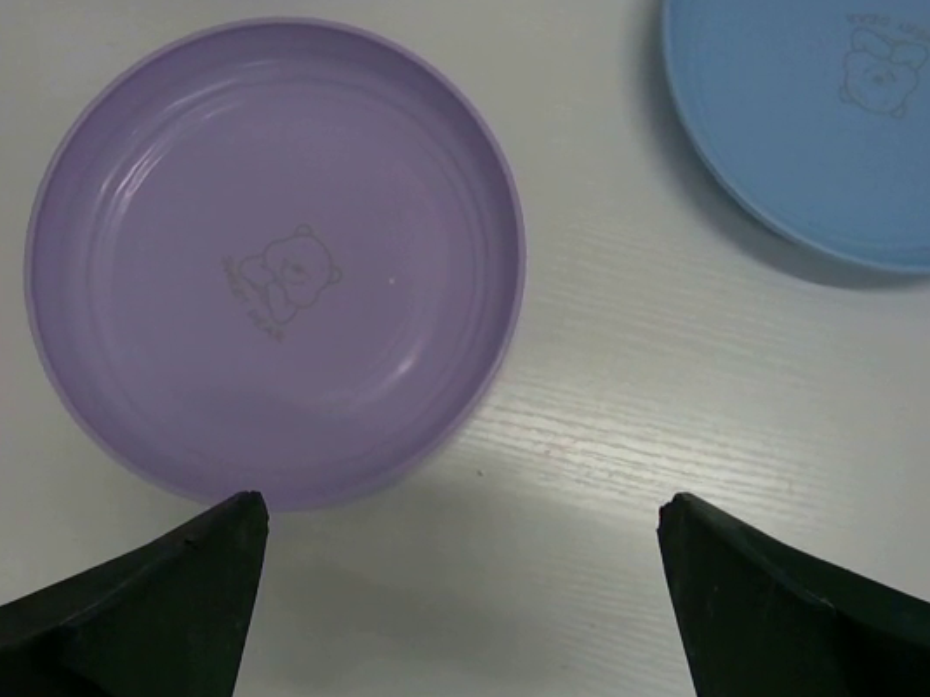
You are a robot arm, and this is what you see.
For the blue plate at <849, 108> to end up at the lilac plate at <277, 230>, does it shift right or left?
left
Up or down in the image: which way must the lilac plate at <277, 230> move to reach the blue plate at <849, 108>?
up
